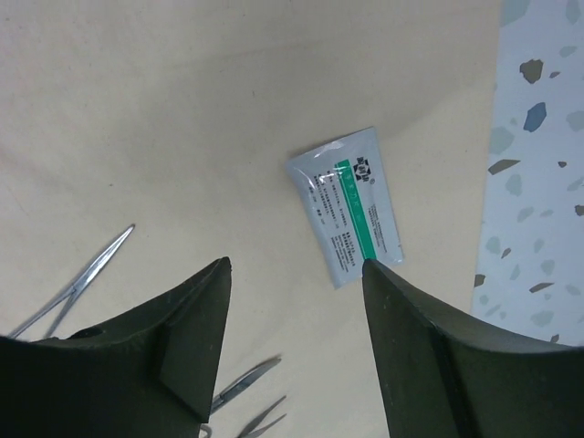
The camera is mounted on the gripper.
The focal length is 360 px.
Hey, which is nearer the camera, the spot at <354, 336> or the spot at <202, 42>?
Going with the spot at <202, 42>.

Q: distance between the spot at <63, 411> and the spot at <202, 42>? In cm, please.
Approximately 14.8 cm.

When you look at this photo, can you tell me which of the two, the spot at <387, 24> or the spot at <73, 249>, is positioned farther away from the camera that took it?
The spot at <73, 249> is further.

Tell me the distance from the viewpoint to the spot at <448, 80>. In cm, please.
It's 17.8 cm away.

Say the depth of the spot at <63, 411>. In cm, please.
It's 5.0 cm away.

